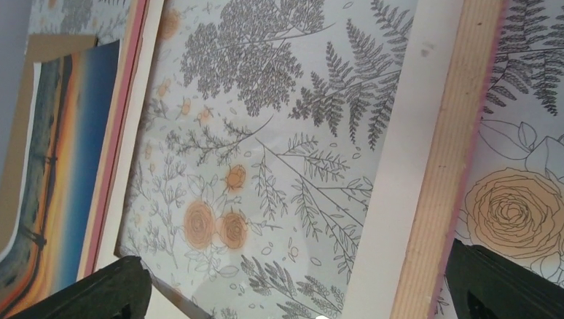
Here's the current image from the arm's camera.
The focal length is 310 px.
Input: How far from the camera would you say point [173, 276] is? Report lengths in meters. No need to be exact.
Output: 0.27 m
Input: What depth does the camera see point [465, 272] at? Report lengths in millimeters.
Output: 89 mm
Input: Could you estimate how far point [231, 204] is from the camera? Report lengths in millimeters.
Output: 238 mm
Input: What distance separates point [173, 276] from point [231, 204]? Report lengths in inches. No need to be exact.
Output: 4 in
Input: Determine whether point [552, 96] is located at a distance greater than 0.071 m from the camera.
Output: yes
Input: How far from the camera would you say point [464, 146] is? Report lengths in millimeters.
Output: 130 mm
